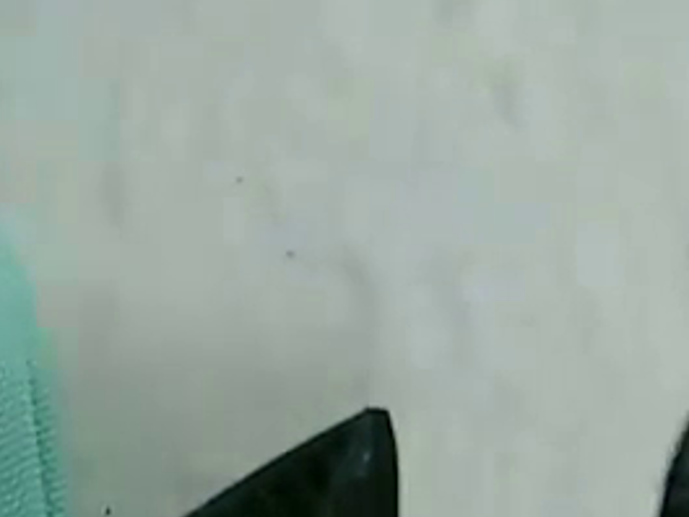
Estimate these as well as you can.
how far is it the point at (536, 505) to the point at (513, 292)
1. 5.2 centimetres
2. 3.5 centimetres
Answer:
2. 3.5 centimetres
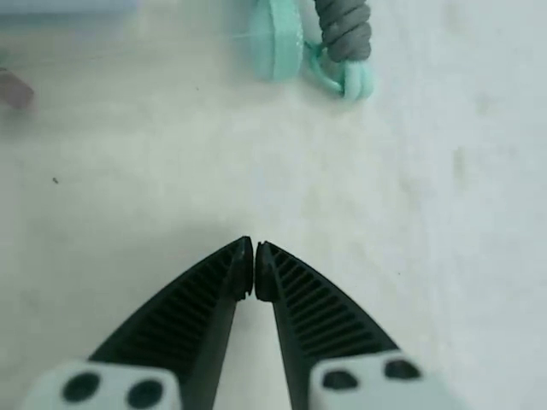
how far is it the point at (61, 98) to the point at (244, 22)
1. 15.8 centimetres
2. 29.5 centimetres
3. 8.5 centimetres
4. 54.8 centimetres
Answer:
3. 8.5 centimetres
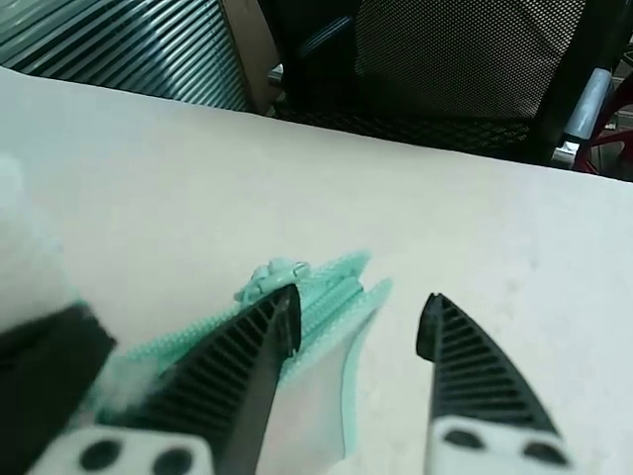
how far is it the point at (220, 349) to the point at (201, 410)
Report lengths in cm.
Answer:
1.8 centimetres.
